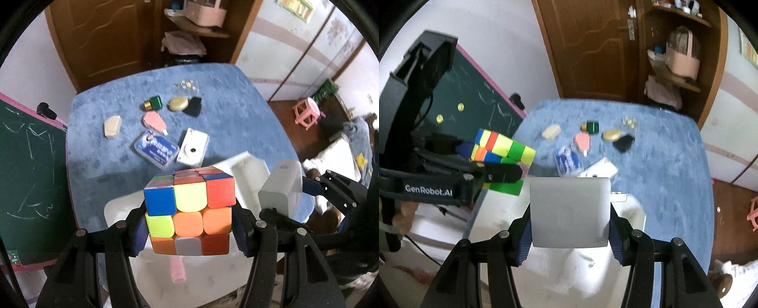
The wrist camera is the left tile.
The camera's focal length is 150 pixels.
[request] Which of these is closer to the viewer: the blue table seen at (99, 118) or the pink cylinder seen at (178, 270)? Answer in a sentence.
[reply] Of the blue table seen at (99, 118) and the pink cylinder seen at (178, 270), the camera is closer to the pink cylinder.
[request] Could you estimate how far the white tray seen at (248, 170) is from the camera? Answer in a sentence.
[reply] Judging by eye, the white tray seen at (248, 170) is 31.7 centimeters from the camera.
[request] The beige eraser seen at (112, 127) and the blue card case seen at (156, 150): distance? Answer in a sentence.
[reply] Measured in 3D, the distance from the beige eraser seen at (112, 127) to the blue card case seen at (156, 150) is 13.4 centimeters.
